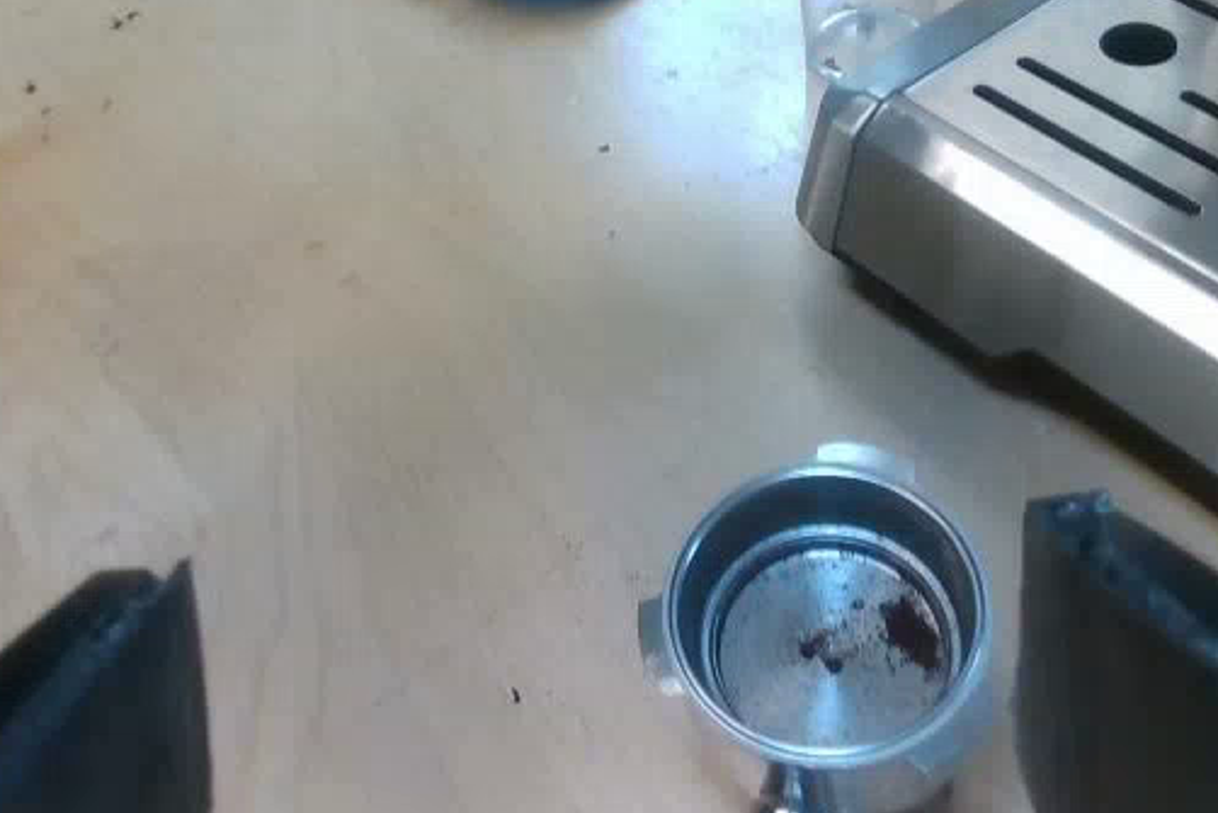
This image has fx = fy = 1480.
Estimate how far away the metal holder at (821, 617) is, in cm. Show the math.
Real size ~ 6.4 cm
Edge pixels: (745, 486), (909, 806)
Size in the image = sqrt((909 - 745)**2 + (806 - 486)**2) = 360 px
Distance from the camera = focal length * real size / size in the image = 1480 * 6.4 / 360 = 26.3 cm
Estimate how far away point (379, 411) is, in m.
0.405
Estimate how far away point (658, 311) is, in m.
0.416
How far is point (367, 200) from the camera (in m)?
0.469
